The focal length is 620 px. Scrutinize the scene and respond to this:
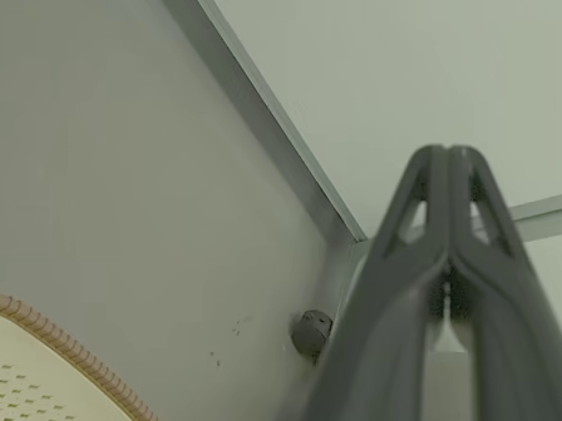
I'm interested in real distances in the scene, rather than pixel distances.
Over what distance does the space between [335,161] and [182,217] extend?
243 millimetres

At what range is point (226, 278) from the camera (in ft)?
2.709

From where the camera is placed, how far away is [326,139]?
0.887 meters

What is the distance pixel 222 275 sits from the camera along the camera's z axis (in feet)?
2.705

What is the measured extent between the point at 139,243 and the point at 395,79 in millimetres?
365

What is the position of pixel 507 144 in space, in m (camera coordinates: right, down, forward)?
(0.310, -0.088, 0.809)

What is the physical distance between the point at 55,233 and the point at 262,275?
0.314 metres

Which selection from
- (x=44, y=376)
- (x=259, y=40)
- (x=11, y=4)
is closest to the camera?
(x=44, y=376)

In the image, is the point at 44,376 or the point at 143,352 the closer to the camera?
the point at 44,376

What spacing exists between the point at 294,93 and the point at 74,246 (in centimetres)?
34.3

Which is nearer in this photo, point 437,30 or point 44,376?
point 44,376

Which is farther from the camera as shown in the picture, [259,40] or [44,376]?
[259,40]

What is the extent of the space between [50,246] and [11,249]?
0.037m

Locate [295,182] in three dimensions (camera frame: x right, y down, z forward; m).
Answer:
(0.025, -0.045, 1.008)

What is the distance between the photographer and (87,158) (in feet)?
2.265

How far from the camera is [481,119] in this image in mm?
795

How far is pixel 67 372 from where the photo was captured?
0.471 m

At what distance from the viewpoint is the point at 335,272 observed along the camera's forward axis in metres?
1.040

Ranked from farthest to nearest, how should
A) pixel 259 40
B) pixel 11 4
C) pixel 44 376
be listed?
1. pixel 259 40
2. pixel 11 4
3. pixel 44 376

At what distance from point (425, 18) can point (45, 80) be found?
420mm

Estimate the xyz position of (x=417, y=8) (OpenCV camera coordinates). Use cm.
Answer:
(16.1, -24.5, 71.4)

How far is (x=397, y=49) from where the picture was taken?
76.0 centimetres

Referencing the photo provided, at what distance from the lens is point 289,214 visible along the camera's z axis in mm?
971
